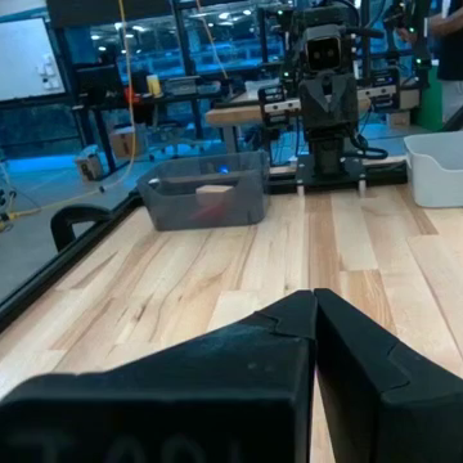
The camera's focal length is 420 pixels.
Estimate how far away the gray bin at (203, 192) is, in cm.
64.8
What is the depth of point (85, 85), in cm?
413.5
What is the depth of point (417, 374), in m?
0.062
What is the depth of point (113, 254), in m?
0.601
